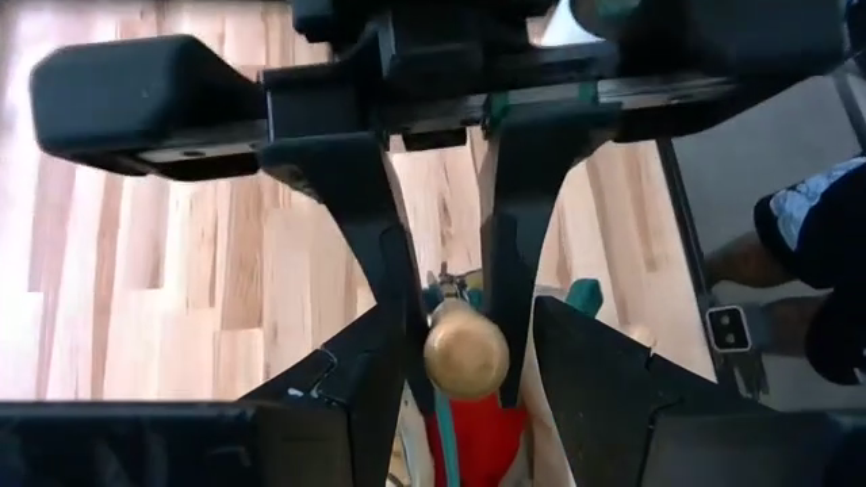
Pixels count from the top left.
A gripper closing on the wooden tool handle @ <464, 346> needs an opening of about 1.9 centimeters.
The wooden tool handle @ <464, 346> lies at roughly 8.7 centimeters from the camera.
